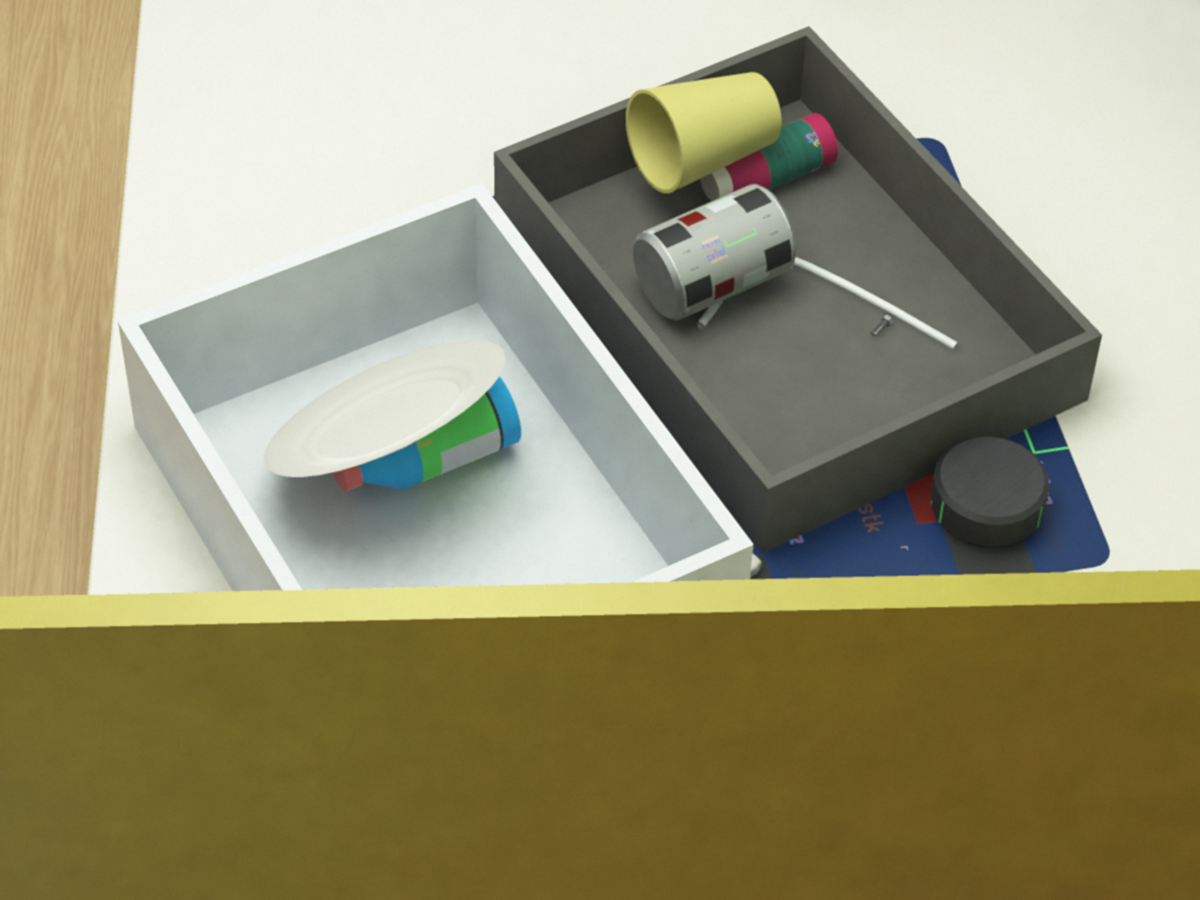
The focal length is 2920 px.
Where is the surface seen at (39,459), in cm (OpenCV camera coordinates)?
(-58.4, 1.0, 304.2)

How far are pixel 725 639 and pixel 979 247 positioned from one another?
88.8 cm

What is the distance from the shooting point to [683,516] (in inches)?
81.64

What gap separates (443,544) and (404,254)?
0.233 m

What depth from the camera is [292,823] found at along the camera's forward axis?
1.589 m

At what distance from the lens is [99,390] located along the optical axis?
3.105 meters

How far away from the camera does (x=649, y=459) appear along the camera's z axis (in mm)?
2092

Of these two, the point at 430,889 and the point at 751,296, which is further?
the point at 751,296

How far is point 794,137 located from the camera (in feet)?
7.784

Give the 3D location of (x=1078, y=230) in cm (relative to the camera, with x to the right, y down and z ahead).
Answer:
(38.9, -17.8, 237.5)

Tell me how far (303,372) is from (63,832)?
725mm

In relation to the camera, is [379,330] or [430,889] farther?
[379,330]

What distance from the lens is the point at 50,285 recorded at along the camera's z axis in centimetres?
320.3

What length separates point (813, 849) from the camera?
1.631 m

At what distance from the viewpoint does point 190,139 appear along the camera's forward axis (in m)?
2.426

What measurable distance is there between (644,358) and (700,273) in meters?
0.088

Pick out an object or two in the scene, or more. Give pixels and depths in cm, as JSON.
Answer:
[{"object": "plate", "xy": [384, 408], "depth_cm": 215.2}, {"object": "bottle", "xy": [778, 159], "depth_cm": 236.4}]
